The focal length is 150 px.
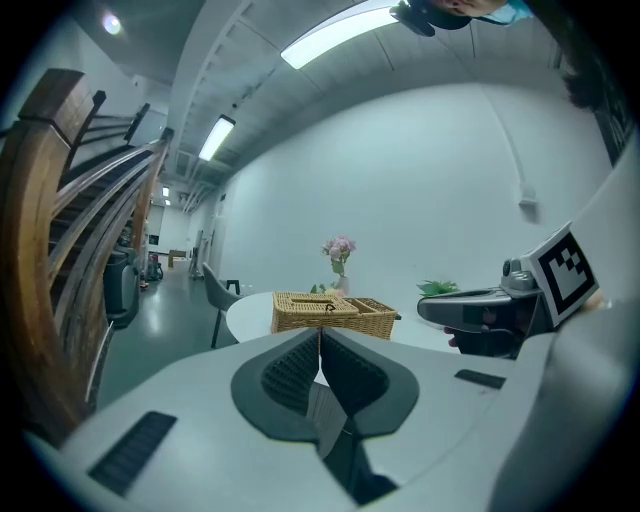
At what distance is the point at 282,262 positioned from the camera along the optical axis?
1217 millimetres

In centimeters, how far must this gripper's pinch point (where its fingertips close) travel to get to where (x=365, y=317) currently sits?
25.0

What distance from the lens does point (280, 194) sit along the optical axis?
1.362 meters

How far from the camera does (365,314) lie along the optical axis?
32.3cm

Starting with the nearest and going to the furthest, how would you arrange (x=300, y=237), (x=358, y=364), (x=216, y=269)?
(x=358, y=364) < (x=300, y=237) < (x=216, y=269)

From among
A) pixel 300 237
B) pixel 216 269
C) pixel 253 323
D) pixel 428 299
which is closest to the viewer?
pixel 428 299

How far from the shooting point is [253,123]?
5.433 ft

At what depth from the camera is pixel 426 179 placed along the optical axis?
0.629m

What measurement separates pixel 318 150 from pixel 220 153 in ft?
8.158

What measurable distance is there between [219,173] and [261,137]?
169.3 centimetres

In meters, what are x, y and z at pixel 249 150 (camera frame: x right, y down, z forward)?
(-1.216, -1.815, 2.178)

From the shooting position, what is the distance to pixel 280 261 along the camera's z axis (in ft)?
4.060

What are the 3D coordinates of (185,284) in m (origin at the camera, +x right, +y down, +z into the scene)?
(-2.685, 0.592, 2.416)

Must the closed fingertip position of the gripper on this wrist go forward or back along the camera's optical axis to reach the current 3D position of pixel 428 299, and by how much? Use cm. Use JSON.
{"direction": "forward", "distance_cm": 3.8}

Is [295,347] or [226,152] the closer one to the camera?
[295,347]

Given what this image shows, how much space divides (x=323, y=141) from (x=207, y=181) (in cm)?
337.0

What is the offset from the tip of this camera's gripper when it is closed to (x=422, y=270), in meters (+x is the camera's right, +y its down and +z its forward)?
(0.464, 0.018, 0.506)

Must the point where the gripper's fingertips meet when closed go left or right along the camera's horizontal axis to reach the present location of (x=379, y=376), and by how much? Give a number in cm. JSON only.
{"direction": "right", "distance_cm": 1.9}

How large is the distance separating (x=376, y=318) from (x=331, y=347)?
0.294 meters

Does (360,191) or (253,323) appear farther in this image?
(360,191)

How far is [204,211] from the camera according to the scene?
3682 mm

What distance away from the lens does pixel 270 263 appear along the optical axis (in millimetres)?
1319

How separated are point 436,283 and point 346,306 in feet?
1.392

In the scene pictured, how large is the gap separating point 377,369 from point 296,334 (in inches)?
2.23

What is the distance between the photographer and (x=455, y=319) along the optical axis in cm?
11.8

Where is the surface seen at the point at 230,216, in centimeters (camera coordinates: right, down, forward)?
(-140.4, -60.8, 214.5)

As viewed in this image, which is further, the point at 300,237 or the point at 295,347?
the point at 300,237
